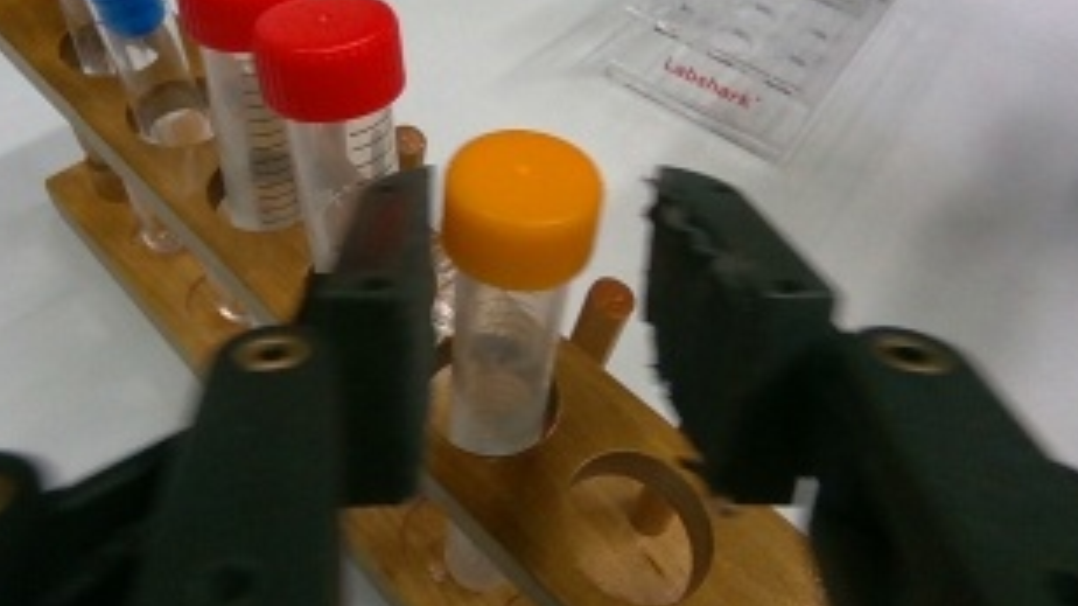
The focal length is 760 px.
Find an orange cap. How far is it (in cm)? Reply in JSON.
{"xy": [519, 204], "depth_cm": 8.0}
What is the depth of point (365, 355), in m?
0.074
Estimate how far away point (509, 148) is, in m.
0.086
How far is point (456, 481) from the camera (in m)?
0.114
